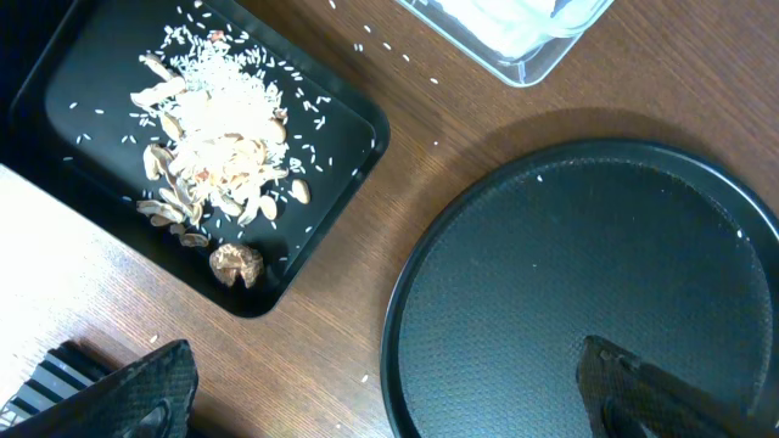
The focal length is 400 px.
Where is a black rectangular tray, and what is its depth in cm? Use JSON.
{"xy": [90, 72], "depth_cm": 30.6}
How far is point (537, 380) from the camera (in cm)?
34.7
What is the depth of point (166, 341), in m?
0.334
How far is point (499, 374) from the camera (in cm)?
34.6
